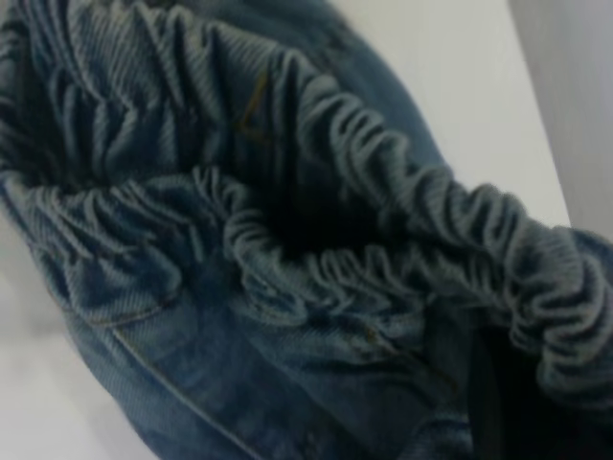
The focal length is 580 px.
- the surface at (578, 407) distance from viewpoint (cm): 9.7
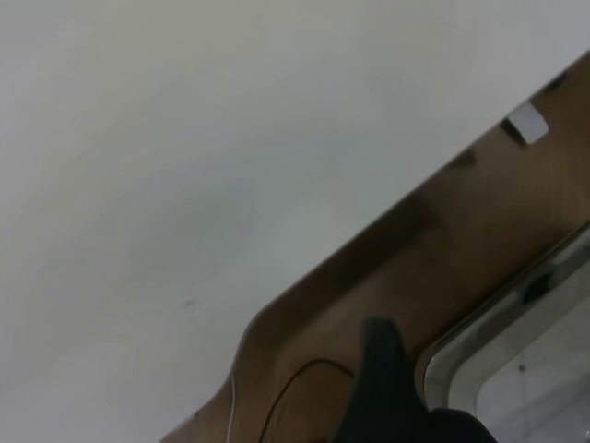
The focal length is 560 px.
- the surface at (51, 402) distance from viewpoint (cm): 33.1
